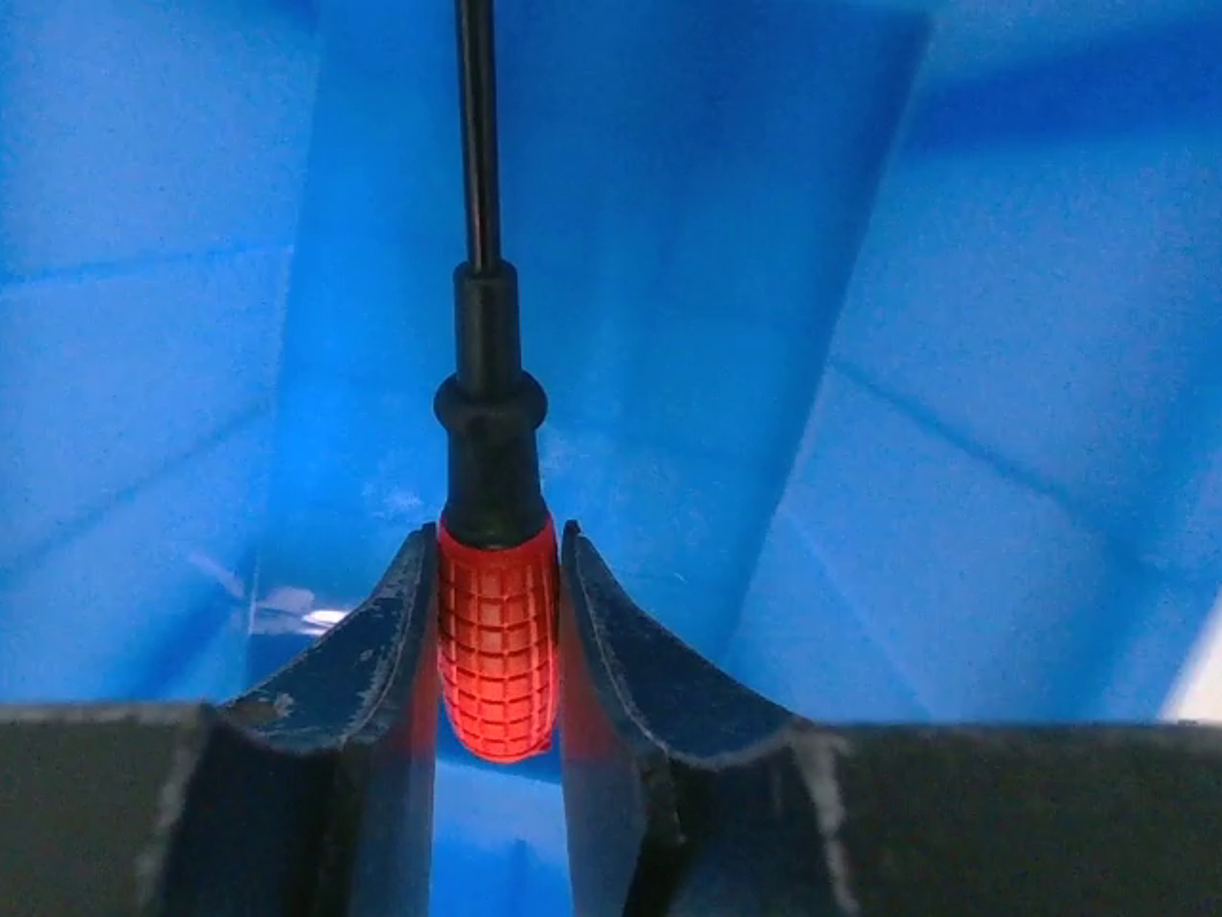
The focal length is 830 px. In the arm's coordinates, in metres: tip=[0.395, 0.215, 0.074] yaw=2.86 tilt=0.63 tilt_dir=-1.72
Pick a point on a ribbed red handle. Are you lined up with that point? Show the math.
Ribbed red handle: pixel (497, 583)
Spot straight below the gripper: (504, 552)
Gap right in the picture ≈ 0.001 m
Gap up in the picture ≈ 0.002 m
Picture right, in the arm's axes = (cos(yaw), sin(yaw)) = (cos(2.86), sin(2.86)) = (-0.961, 0.278)
Picture up, in the arm's axes = (-sin(yaw), cos(yaw)) = (-0.278, -0.961)
Move = gap right · picture right + gap up · picture up = 0.001 · (-0.961, 0.278) + 0.002 · (-0.278, -0.961) = (-0.002, -0.002) m
Goal = tip + move = (0.395, 0.215) + (-0.002, -0.002) = (0.393, 0.213) m
Length of the move = √((-0.002)² + (-0.002)²) = 0.003 m
Lined up (within 0.02 m)? 0.003 < 0.02, so yes
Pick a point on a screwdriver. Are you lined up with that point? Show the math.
Screwdriver: pixel (497, 533)
Spot straight below the gripper: (504, 552)
Gap right in the picture ≈ 0.001 m
Gap up in the picture ≈ 0.011 m
Picture right, in the arm's axes = (cos(yaw), sin(yaw)) = (cos(2.86), sin(2.86)) = (-0.961, 0.278)
Picture up, in the arm's axes = (-sin(yaw), cos(yaw)) = (-0.278, -0.961)
Move = gap right · picture right + gap up · picture up = 0.001 · (-0.961, 0.278) + 0.011 · (-0.278, -0.961) = (-0.004, -0.010) m
Goal = tip + move = (0.395, 0.215) + (-0.004, -0.010) = (0.391, 0.205) m
Length of the move = √((-0.004)² + (-0.010)²) = 0.011 m
Lined up (within 0.02 m)? 0.011 < 0.02, so yes
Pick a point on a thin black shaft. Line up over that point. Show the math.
Thin black shaft: pixel (485, 262)
Spot straight below the gripper: (504, 552)
Gap right in the picture ≈ 0.000 m
Gap up in the picture ≈ 0.052 m
Picture right, in the arm's axes = (cos(yaw), sin(yaw)) = (cos(2.86), sin(2.86)) = (-0.961, 0.278)
Picture up, in the arm's axes = (-sin(yaw), cos(yaw)) = (-0.278, -0.961)
Move = gap right · picture right + gap up · picture up = 0.000 · (-0.961, 0.278) + 0.052 · (-0.278, -0.961) = (-0.014, -0.050) m
Goal = tip + move = (0.395, 0.215) + (-0.014, -0.050) = (0.381, 0.165) m
Length of the move = √((-0.014)² + (-0.050)²) = 0.052 m
Lined up to begin with (within 0.02 m)? 0.052 ≥ 0.02, so no
